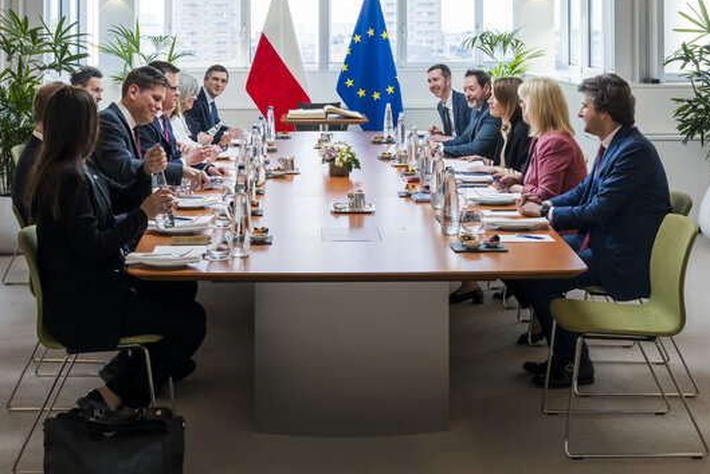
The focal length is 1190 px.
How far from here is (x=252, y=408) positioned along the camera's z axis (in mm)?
4621

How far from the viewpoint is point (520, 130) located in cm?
691

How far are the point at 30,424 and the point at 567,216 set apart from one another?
2.28 metres

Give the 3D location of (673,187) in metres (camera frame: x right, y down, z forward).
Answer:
(2.46, -0.38, 9.27)

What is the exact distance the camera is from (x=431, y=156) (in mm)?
5956

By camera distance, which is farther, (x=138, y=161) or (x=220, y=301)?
(x=220, y=301)

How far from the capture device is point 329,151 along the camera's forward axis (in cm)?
662

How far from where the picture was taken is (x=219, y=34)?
1327 centimetres

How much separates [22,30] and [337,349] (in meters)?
5.05

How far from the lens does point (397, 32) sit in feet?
44.2

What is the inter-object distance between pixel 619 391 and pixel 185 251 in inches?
77.4

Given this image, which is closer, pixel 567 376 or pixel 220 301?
pixel 567 376

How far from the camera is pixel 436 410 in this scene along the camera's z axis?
433cm

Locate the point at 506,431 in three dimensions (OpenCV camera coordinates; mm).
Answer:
(554, 712, 4359)

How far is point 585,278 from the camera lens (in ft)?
16.0

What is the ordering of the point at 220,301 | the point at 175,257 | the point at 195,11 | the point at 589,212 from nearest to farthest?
the point at 175,257, the point at 589,212, the point at 220,301, the point at 195,11

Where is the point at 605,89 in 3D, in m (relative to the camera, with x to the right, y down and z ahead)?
(1.04, -0.61, 4.97)

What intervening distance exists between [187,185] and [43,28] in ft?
14.1

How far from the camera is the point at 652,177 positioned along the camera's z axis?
189 inches

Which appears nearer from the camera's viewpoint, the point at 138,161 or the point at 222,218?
the point at 222,218

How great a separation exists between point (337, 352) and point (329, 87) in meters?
9.48

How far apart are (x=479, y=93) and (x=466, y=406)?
3754mm

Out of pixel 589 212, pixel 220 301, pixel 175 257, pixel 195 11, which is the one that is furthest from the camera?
pixel 195 11
